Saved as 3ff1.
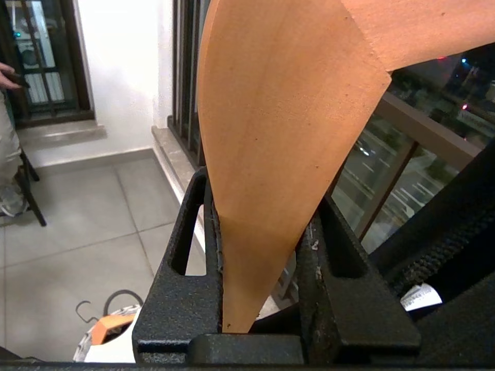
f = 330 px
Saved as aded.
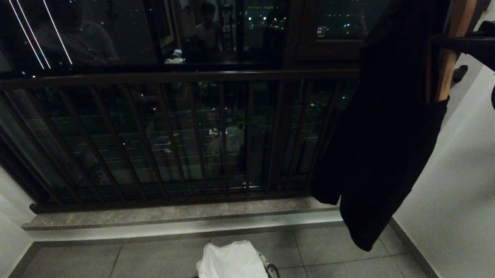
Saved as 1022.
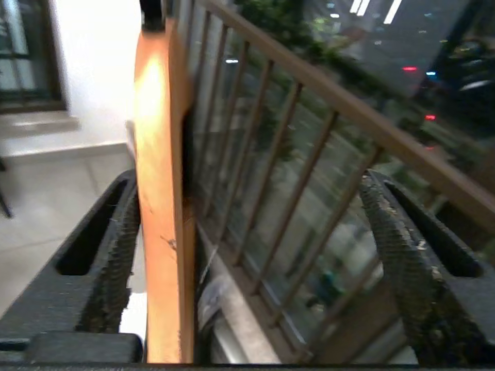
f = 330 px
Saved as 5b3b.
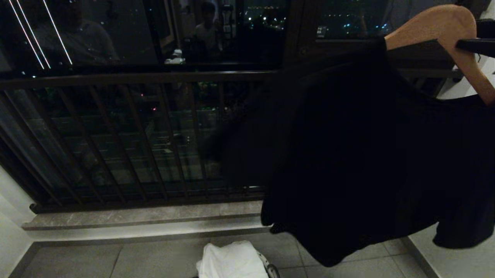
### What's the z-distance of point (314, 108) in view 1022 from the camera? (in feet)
2.5 ft

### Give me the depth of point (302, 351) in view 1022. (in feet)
3.3 ft

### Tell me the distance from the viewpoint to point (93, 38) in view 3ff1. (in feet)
5.1 ft

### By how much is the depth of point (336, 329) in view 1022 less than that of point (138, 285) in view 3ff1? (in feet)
1.9 ft

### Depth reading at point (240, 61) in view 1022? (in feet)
3.1 ft

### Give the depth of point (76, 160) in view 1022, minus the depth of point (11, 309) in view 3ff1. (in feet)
2.0 ft

